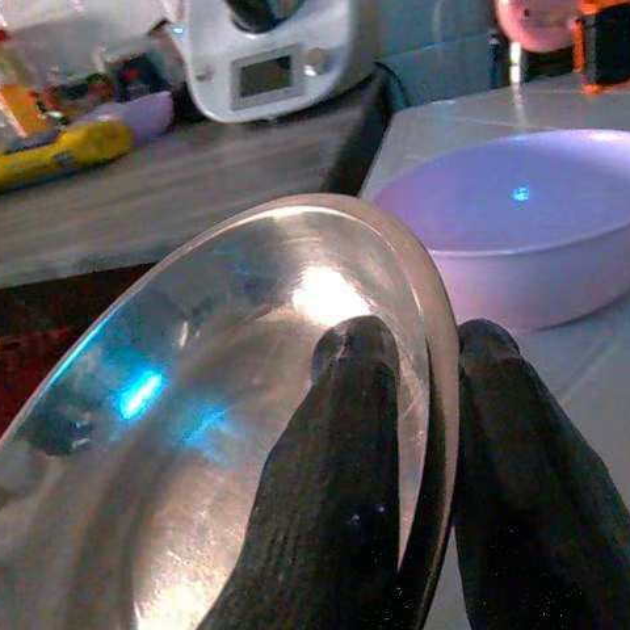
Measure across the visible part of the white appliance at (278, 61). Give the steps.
Real span ≈ 28.8 cm
Endpoints: (187, 61), (373, 61)
Span in pixels = 373 − 187 = 186 px
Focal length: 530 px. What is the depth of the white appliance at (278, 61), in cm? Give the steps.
Distance from the camera = focal length × real span / span in pixels = 530 × 28.8 / 186 = 82.1 cm
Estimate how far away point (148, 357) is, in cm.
18.4
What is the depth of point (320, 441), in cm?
6.5
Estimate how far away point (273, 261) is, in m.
0.16
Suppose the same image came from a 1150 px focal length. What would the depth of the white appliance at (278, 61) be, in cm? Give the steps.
Distance from the camera = focal length × real span / span in pixels = 1150 × 28.8 / 186 = 178.1 cm
